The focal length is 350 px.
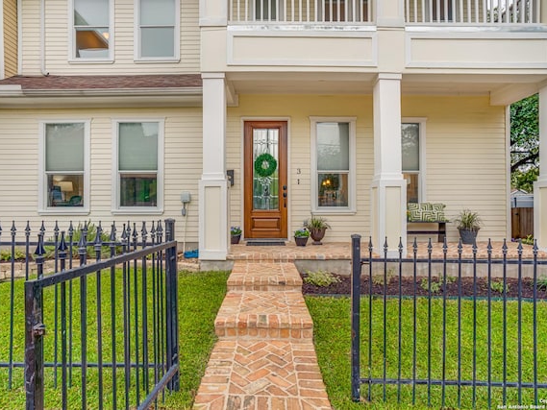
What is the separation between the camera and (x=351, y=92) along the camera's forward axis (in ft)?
23.9

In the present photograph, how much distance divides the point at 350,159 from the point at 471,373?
5246mm

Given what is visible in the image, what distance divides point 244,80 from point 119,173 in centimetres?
341

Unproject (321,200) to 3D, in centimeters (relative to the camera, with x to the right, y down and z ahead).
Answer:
(105, -11, 761)

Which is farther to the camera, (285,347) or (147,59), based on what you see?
(147,59)

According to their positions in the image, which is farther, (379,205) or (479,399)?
(379,205)

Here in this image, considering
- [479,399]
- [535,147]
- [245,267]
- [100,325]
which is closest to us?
[100,325]

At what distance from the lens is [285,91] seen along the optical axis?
23.9 feet

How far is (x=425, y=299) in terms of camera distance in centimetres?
477

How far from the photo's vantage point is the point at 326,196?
7.62 metres

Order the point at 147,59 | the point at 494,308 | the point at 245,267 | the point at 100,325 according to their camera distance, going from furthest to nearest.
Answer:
1. the point at 147,59
2. the point at 245,267
3. the point at 494,308
4. the point at 100,325

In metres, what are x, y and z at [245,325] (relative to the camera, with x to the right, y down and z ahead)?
(-0.26, 1.10, 3.19)

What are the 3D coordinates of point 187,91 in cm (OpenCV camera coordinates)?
(-167, -222, 680)

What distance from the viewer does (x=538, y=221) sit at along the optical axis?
6.20 meters

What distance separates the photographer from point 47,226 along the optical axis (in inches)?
294

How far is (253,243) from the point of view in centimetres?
721

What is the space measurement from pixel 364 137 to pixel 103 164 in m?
5.66

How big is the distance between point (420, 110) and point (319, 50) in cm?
309

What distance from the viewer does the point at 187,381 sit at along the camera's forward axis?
2.69m

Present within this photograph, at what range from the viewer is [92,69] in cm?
771

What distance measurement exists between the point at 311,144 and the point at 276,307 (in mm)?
4624

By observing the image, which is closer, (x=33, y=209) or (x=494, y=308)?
(x=494, y=308)

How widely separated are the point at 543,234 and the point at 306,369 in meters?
5.75
